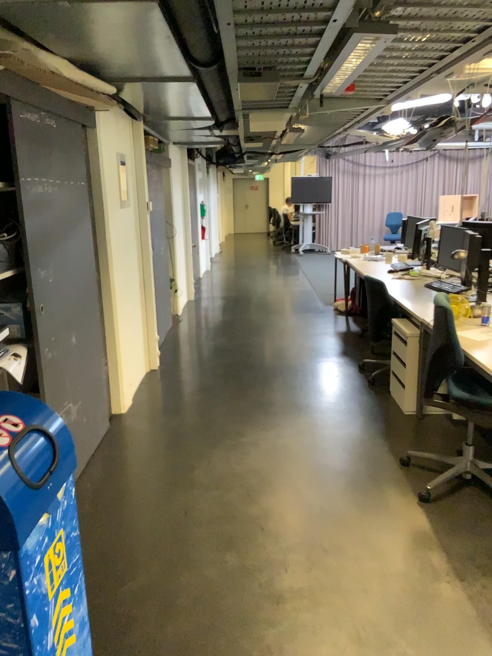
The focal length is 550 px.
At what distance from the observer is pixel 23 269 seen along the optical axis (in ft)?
9.02

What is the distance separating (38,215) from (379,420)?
8.49ft

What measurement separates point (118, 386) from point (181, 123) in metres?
2.47

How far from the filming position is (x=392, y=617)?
2.09 metres

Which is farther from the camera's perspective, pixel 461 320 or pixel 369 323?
pixel 369 323

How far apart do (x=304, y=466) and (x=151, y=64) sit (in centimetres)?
231

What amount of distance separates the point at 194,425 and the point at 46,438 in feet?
8.09

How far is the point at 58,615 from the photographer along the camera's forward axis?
145 centimetres

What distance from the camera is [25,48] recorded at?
7.36 feet

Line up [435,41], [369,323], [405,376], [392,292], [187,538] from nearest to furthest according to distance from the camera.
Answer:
[435,41], [187,538], [405,376], [392,292], [369,323]

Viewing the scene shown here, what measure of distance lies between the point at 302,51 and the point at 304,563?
2120 mm

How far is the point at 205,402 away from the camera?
13.9ft

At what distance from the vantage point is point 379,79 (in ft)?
9.47

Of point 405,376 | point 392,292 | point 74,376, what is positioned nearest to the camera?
point 74,376

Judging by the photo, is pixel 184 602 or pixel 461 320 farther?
pixel 461 320

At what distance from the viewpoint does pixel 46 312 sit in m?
2.81

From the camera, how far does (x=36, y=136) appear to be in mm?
2721

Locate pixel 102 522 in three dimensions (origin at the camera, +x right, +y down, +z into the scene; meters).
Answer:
(-0.71, 1.00, 2.72)

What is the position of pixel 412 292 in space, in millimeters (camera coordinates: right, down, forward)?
(1364, -233, 4461)

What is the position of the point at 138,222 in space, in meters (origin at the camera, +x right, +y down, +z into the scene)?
(-0.91, -0.84, 4.70)

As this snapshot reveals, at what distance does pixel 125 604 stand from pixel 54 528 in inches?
39.1

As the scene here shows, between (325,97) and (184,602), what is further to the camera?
(325,97)

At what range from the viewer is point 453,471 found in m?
2.90
